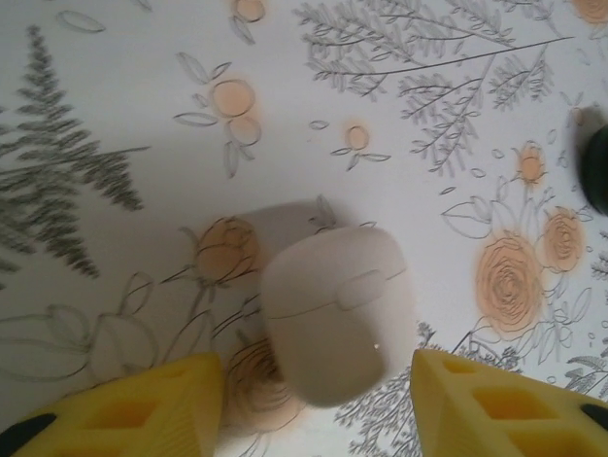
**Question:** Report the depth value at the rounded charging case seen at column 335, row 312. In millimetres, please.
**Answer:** 93

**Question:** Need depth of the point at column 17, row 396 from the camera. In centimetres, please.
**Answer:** 8.4

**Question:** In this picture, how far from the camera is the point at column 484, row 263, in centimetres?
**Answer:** 14.8

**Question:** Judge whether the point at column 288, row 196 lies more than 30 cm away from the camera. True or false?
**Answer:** False.

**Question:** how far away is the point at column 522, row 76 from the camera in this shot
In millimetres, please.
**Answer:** 168

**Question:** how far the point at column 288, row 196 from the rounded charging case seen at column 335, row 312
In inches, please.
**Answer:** 1.6

